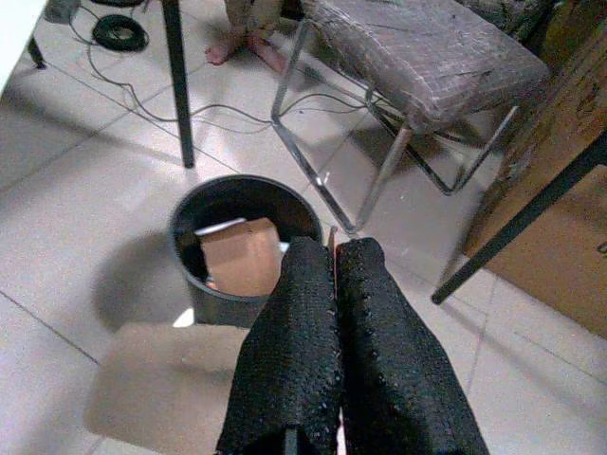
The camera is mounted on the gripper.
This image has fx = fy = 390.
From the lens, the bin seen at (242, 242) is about 76.0 cm away.
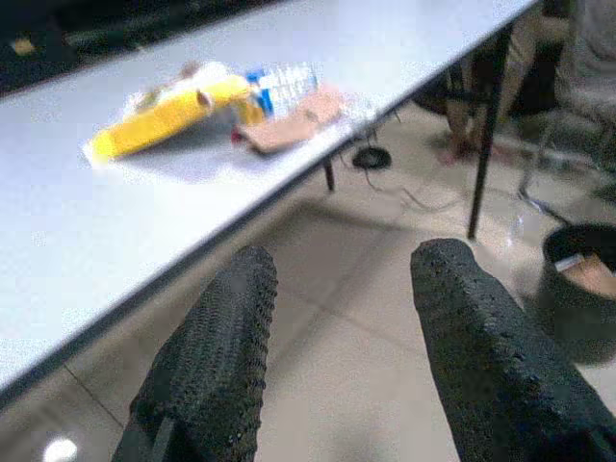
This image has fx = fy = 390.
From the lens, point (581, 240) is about 96.1 cm away.
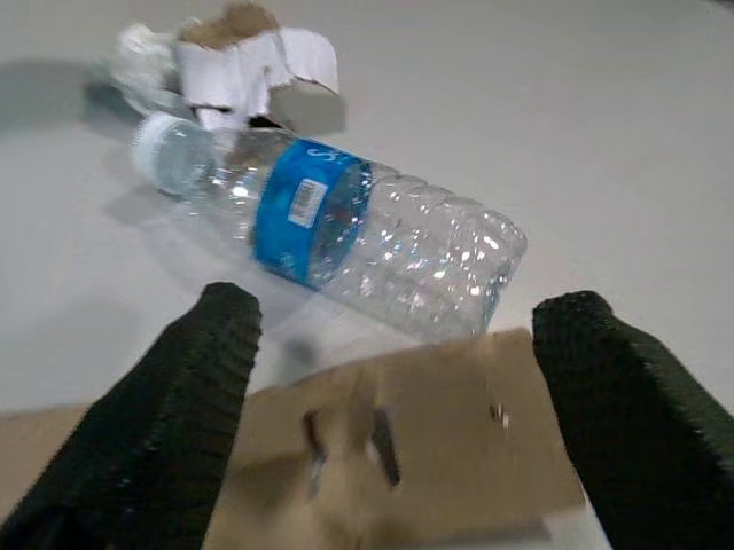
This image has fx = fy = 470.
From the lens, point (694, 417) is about 6.0 cm away.
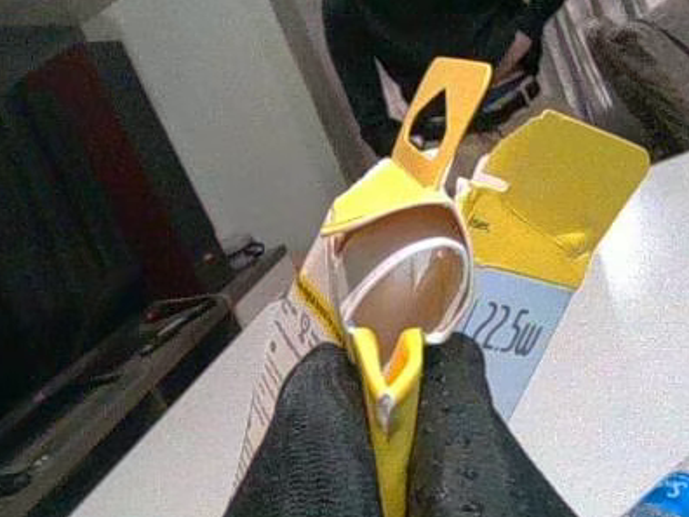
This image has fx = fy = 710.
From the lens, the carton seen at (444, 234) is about 10.1 cm away.
